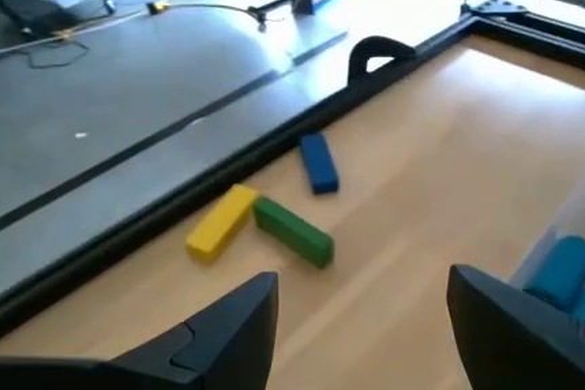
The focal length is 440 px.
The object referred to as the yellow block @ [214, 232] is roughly 7.6 centimeters long.
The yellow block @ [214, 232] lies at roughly 35.8 centimeters from the camera.
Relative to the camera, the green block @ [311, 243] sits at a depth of 33.9 centimeters.
